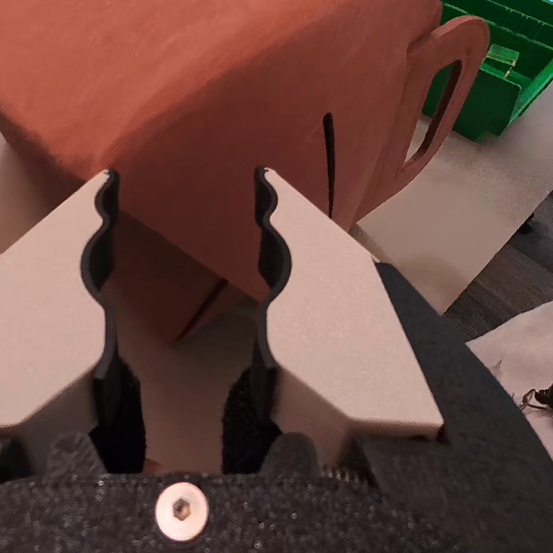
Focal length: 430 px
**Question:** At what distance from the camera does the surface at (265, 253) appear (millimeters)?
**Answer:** The depth is 111 millimeters.

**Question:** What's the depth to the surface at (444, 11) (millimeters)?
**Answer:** I'd say 694 millimeters.

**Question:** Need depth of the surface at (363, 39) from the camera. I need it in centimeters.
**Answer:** That's 24 centimeters.

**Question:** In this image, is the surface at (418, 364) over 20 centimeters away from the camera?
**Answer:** No.

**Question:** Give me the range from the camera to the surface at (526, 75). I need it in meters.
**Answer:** Maybe 0.71 meters.

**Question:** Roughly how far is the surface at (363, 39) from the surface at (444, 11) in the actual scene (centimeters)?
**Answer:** Looks like 58 centimeters.

